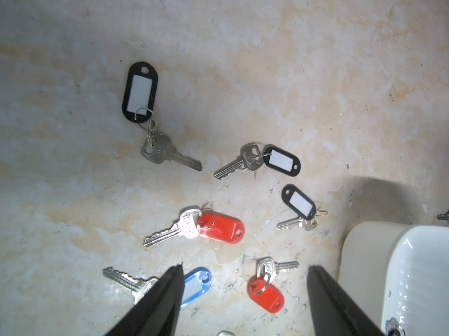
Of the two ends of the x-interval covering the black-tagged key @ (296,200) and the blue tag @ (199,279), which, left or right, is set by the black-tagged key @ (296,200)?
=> Right.
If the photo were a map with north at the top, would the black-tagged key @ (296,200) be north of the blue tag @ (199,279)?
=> Yes.
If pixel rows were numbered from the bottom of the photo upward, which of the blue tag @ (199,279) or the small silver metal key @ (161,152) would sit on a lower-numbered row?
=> The blue tag.
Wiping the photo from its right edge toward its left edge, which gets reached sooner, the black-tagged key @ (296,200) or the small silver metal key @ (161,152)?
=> The black-tagged key.
